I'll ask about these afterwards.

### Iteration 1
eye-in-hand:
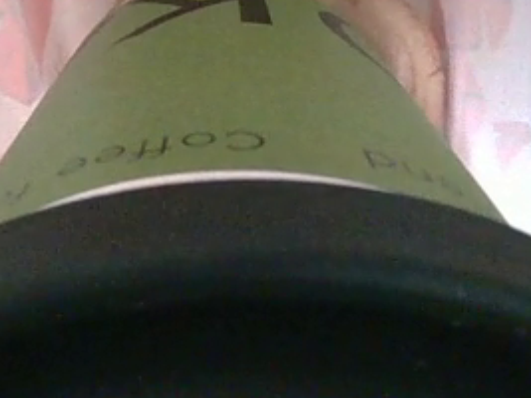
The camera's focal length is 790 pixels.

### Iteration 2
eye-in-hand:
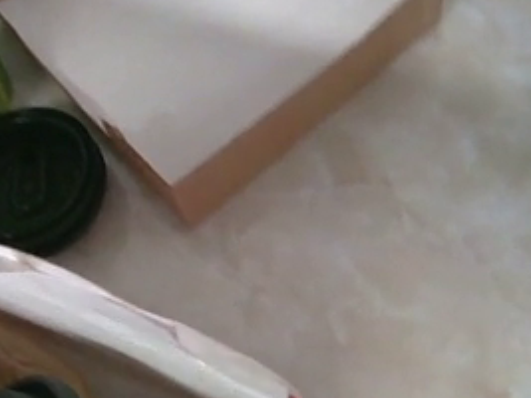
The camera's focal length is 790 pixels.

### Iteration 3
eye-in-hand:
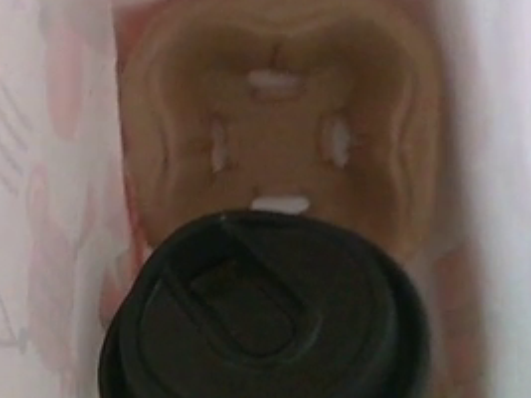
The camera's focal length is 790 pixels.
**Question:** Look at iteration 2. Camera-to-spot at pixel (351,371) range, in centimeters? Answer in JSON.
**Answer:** {"estimate_cm": 40.7}

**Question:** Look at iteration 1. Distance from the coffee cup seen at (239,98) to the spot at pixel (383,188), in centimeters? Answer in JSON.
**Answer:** {"estimate_cm": 2.0}

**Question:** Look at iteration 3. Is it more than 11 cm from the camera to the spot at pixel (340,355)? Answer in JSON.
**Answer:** {"estimate": true}

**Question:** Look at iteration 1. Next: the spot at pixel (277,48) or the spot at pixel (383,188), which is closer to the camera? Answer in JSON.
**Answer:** {"estimate": "spot at pixel (383,188)"}

